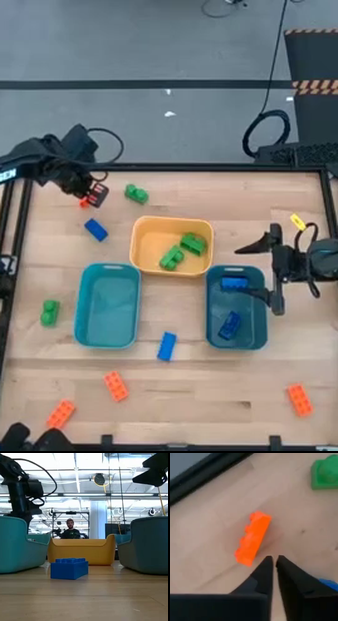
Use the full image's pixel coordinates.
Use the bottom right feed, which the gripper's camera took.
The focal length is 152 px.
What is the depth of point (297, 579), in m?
0.070
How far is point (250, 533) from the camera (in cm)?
18.0
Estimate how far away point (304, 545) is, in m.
0.209
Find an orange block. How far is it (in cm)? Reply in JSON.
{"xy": [253, 538], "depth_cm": 18.0}
